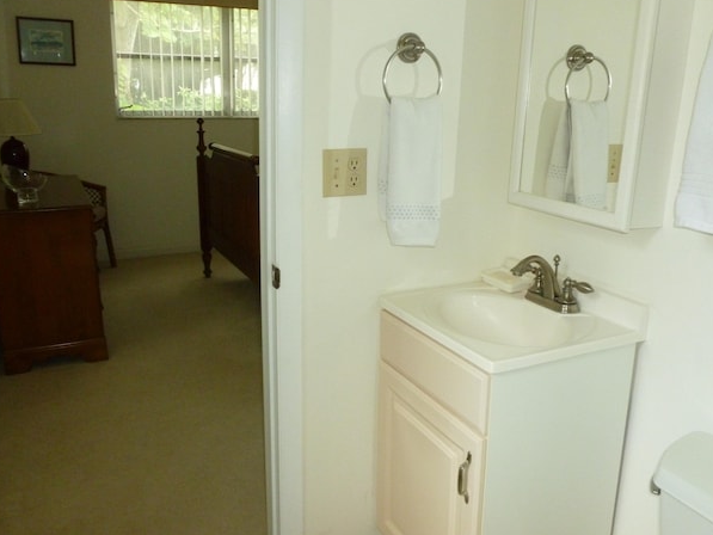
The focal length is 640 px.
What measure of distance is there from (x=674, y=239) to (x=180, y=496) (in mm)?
1750

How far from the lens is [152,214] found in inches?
197

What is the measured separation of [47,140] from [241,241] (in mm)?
1823

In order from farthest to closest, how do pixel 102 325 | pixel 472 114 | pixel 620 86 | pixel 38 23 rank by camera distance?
pixel 38 23
pixel 102 325
pixel 472 114
pixel 620 86

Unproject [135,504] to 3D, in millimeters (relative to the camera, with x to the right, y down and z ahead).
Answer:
(-747, 802, 2148)

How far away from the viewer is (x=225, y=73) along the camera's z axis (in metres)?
5.03

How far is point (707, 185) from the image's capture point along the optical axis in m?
1.18

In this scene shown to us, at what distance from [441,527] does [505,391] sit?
1.42ft

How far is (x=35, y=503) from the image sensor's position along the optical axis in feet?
6.99

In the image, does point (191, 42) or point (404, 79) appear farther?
point (191, 42)

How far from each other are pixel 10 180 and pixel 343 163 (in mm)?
2196

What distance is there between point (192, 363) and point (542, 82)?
2.27m

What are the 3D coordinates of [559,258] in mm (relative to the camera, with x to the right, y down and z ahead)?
(542, -24, 1695)

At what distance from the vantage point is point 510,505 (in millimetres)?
1453

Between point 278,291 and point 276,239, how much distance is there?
5.3 inches

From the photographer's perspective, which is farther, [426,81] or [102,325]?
[102,325]

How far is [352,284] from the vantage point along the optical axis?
5.57 feet

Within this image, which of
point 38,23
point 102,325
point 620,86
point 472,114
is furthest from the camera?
point 38,23

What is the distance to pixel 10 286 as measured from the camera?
2.93 metres

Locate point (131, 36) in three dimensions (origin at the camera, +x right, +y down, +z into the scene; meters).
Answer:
(-1.64, -1.69, 4.66)

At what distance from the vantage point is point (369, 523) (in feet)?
6.19

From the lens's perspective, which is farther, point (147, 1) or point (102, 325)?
point (147, 1)

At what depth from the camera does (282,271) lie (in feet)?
5.21
